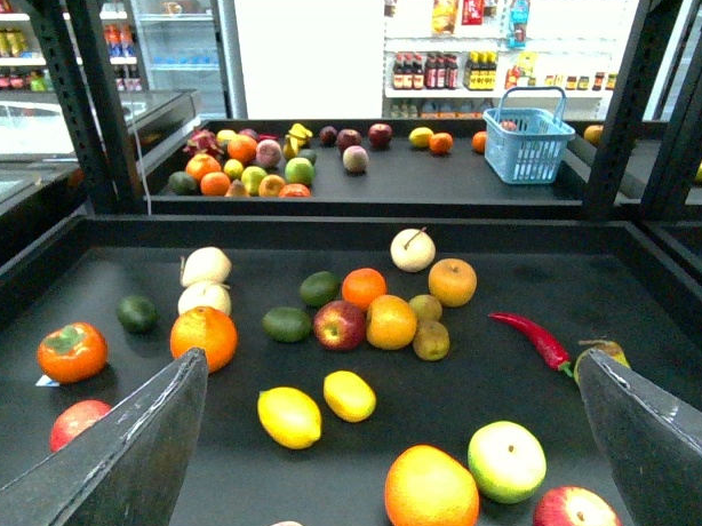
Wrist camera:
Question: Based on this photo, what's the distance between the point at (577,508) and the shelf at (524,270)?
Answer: 53.4 cm

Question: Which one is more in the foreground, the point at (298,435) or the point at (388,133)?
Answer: the point at (298,435)

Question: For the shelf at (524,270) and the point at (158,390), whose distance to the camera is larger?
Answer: the shelf at (524,270)

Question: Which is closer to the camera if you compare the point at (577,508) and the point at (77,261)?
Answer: the point at (577,508)

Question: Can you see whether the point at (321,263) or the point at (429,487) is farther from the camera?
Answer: the point at (321,263)

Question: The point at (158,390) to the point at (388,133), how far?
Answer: 152.7 cm

